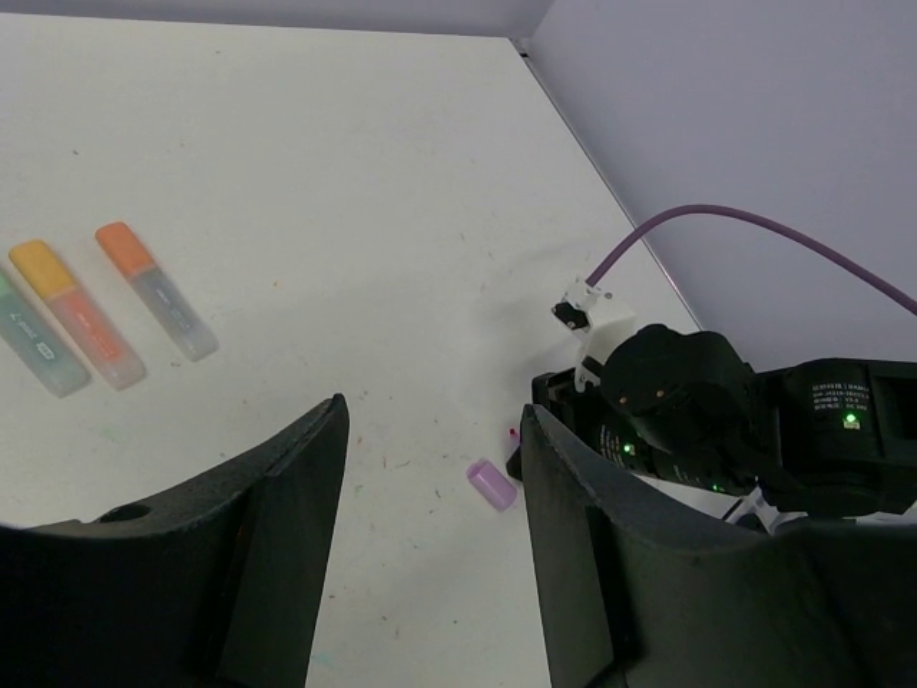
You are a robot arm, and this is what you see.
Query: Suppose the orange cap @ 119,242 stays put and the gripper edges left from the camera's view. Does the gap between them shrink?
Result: yes
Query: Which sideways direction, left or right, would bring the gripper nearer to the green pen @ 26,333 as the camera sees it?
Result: left
